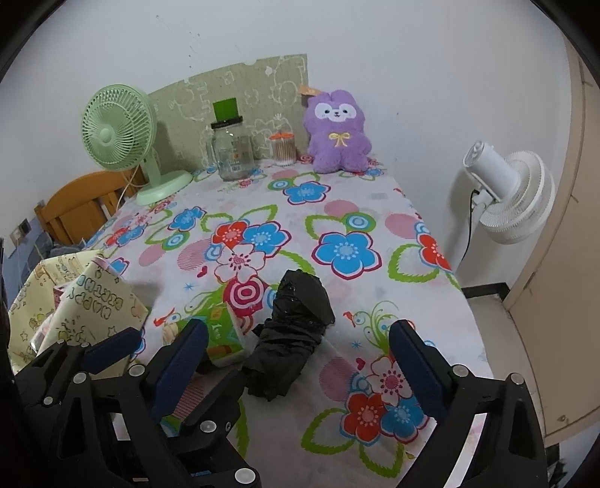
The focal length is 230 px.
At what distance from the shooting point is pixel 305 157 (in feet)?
1.816

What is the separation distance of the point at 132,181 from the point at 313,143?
0.581 metres

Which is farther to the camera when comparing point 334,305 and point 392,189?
point 392,189

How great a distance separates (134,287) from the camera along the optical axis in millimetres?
259

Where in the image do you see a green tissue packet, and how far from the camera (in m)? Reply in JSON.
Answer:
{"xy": [225, 334], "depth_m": 0.173}

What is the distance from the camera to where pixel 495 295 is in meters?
0.950

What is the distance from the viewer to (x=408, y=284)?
22.1 cm

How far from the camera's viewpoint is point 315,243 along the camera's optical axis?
28.6 cm

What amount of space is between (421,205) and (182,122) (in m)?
0.762

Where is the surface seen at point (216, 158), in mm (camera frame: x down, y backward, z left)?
(-217, -455, 179)

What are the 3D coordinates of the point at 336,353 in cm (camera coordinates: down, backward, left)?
(7.9, -17.7, -3.2)

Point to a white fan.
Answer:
(514,188)

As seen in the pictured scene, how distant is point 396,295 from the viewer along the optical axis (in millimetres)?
213

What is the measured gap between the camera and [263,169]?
51.8 cm

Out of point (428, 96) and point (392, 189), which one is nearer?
point (392, 189)

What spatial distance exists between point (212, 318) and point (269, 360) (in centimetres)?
6.9

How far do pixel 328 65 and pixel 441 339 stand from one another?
0.595 meters

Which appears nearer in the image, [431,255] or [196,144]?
[431,255]

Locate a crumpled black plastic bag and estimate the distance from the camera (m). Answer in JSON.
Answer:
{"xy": [300, 300], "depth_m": 0.173}

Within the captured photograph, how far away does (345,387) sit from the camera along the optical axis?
154 millimetres
